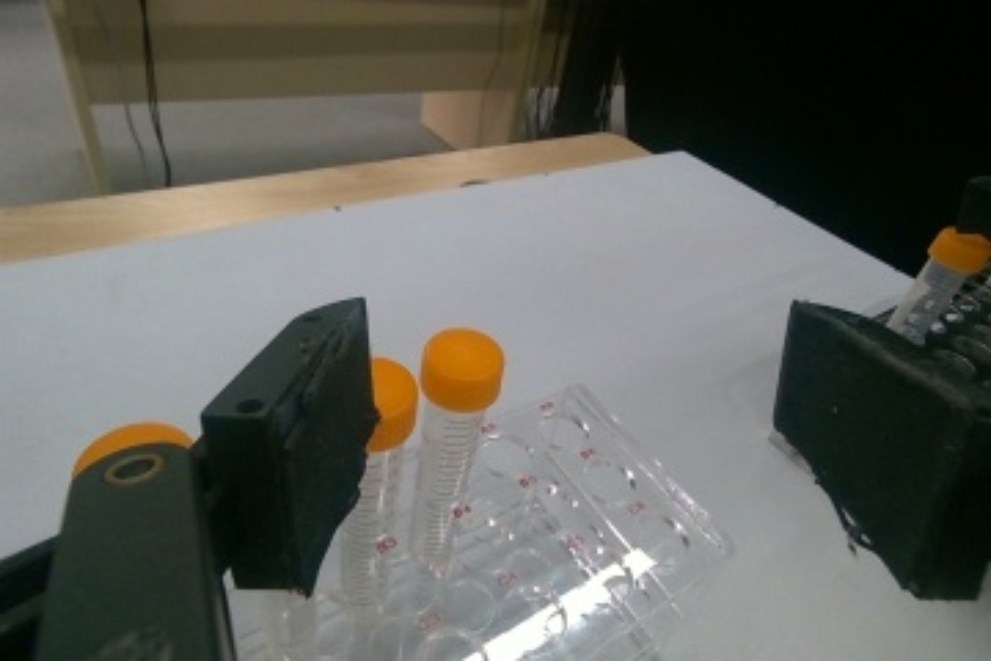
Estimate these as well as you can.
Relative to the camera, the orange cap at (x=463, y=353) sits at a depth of 15 cm.
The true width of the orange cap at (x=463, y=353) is 2 cm.
